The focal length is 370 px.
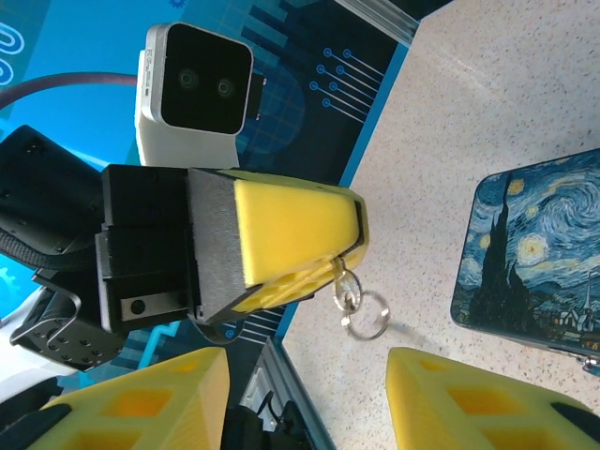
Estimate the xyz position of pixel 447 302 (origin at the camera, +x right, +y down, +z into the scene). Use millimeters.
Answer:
(159, 80, 398)

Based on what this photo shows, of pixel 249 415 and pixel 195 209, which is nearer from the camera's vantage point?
pixel 195 209

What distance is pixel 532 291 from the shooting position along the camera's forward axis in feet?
0.779

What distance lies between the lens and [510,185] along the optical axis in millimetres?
284

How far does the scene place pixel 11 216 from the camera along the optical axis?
0.603ft

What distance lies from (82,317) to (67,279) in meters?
0.025

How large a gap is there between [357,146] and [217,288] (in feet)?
2.320

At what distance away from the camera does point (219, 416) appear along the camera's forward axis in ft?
0.287

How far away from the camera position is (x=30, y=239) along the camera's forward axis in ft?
0.632

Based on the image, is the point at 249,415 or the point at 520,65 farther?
the point at 249,415

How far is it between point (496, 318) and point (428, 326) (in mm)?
162

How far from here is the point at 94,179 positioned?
20.5 cm

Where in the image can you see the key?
(345, 281)

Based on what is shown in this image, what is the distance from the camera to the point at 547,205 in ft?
0.816

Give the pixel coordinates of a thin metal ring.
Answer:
(366,314)

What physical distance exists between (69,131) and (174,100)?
24.36 inches

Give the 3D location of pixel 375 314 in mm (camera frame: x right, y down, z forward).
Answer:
(101, 117, 502)

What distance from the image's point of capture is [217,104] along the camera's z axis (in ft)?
0.543

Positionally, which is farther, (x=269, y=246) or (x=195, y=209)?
(x=195, y=209)
